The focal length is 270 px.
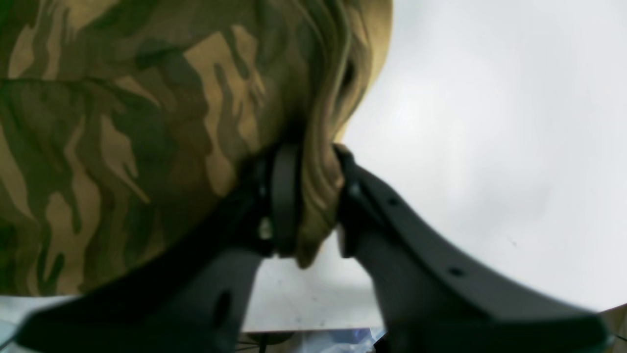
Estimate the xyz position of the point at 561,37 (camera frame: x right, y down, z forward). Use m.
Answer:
(0.113, -0.064, 0.121)

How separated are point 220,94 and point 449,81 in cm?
10.1

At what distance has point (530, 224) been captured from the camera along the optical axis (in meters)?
0.13

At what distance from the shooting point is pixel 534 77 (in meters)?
0.12

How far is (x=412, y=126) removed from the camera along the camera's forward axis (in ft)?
0.41

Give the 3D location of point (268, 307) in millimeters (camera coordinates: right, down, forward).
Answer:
(-22, 64, 132)

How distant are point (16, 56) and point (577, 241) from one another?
0.870ft

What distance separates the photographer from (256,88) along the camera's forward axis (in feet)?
0.35

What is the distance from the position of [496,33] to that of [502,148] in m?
0.05

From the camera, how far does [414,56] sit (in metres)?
0.12

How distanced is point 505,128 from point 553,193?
0.04m

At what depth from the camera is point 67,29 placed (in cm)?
10.2

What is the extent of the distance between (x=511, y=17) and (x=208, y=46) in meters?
0.13

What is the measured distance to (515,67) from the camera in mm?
122

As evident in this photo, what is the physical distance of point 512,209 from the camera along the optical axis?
0.431ft

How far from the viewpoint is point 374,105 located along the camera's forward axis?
123mm

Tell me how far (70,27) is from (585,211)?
0.24m

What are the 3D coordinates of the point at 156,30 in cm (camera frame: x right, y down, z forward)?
(-6.1, -5.7, 10.3)
